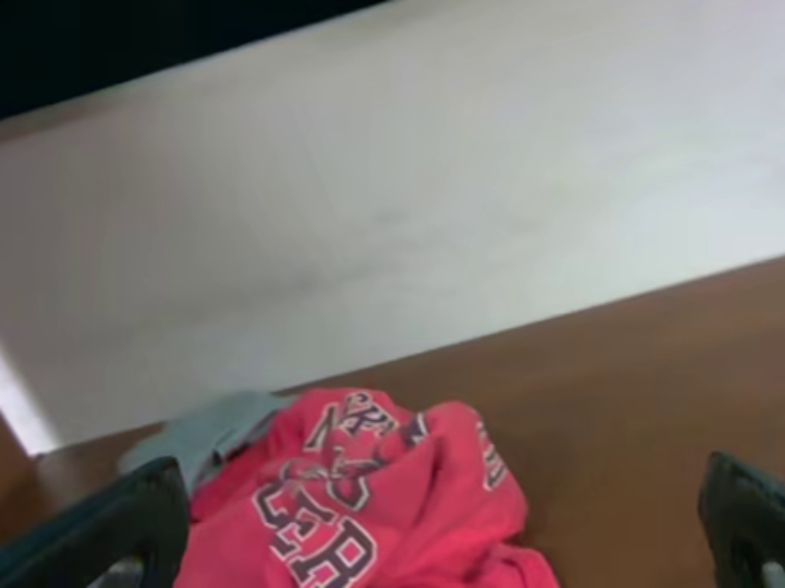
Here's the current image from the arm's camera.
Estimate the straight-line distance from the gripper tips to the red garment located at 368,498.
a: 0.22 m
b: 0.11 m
a

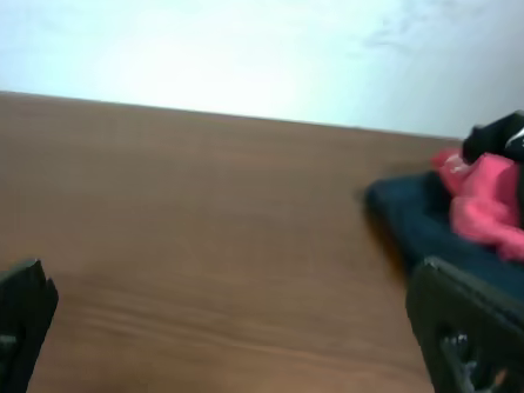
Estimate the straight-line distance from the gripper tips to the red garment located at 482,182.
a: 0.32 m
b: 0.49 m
a

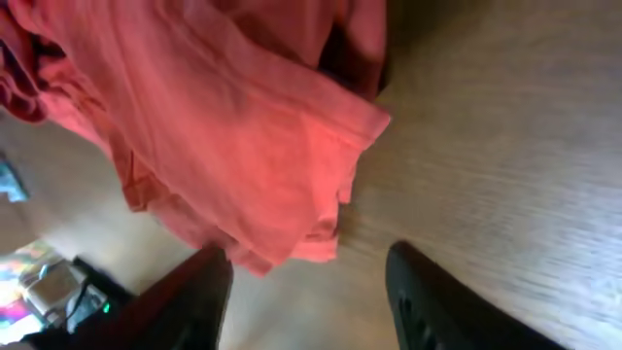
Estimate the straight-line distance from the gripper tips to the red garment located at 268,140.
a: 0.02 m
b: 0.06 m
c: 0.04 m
b

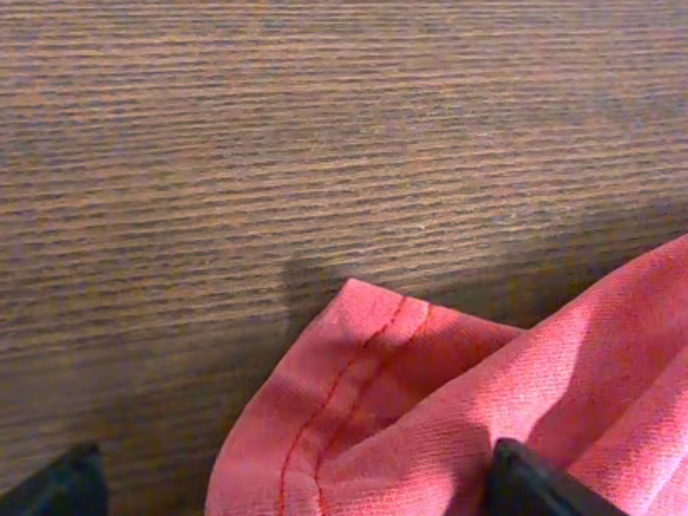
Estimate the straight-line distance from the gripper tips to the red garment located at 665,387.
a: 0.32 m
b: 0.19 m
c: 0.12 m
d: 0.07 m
d

